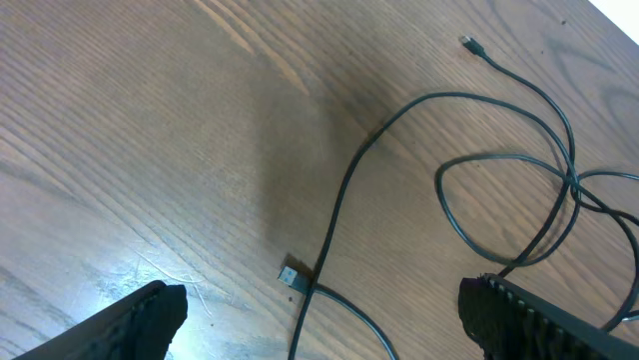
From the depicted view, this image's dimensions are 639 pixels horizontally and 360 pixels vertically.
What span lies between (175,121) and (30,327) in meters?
0.18

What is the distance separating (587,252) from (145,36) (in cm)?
49.4

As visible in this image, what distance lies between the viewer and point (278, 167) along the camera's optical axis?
283 millimetres

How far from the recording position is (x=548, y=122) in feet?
1.21

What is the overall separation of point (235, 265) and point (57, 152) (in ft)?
0.52

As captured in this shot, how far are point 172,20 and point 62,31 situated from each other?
8.3 centimetres

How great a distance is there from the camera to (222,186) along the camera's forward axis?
26.9 centimetres

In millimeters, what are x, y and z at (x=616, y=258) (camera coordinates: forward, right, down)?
(365, 334, 89)

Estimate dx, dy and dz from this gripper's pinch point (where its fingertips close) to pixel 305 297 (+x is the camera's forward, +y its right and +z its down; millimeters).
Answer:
(178, -13, 65)

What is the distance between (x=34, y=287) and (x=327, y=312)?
0.22 meters

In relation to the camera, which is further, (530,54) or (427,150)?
(530,54)

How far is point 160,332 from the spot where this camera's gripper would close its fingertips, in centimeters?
4.4

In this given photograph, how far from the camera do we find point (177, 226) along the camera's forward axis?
256 mm

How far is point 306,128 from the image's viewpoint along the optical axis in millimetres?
294

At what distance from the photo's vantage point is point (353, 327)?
0.28 meters

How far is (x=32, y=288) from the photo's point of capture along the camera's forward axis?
0.23 metres

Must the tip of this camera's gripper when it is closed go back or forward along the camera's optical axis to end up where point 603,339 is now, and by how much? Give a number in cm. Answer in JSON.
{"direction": "back", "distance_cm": 3.8}

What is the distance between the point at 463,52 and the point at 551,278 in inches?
10.19

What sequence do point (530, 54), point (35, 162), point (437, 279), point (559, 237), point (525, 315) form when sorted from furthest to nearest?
point (530, 54)
point (559, 237)
point (437, 279)
point (35, 162)
point (525, 315)

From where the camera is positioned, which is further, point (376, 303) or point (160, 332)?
point (376, 303)

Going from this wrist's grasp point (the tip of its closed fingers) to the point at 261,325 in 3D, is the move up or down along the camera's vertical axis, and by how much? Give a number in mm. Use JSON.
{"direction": "down", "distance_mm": 83}

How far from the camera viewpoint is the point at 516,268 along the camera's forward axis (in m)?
0.33

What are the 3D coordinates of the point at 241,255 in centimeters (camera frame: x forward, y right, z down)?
(26.5, -6.6, 6.1)

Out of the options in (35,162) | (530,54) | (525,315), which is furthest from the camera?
(530,54)

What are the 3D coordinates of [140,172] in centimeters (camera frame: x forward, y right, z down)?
(25.4, -14.4, -0.6)

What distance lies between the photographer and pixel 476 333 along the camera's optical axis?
0.308ft

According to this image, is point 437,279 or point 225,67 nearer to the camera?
point 225,67
